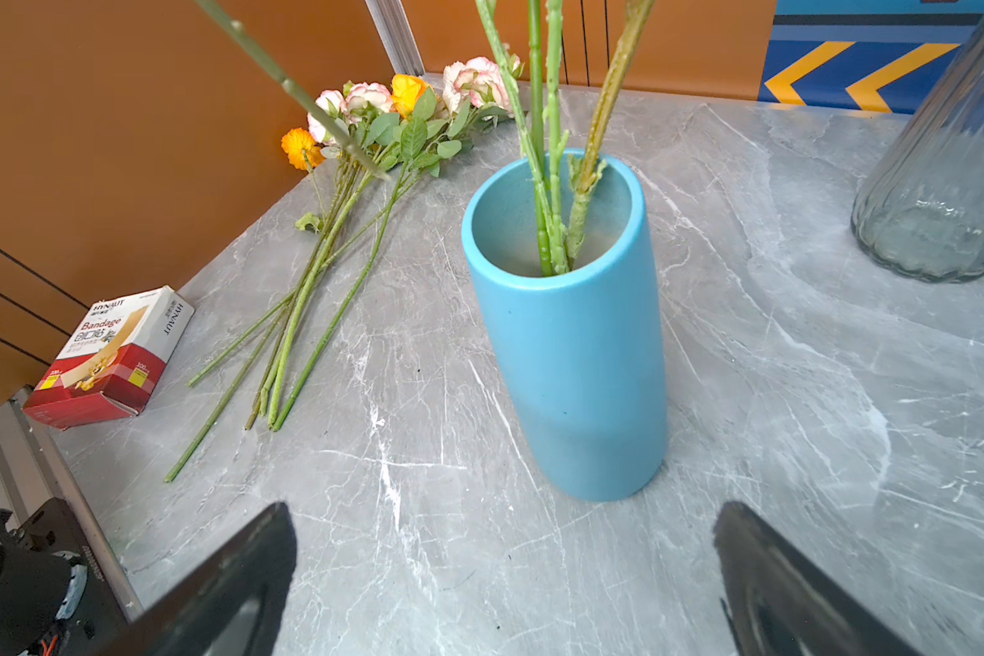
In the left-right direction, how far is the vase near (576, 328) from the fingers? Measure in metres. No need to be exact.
0.03 to the right
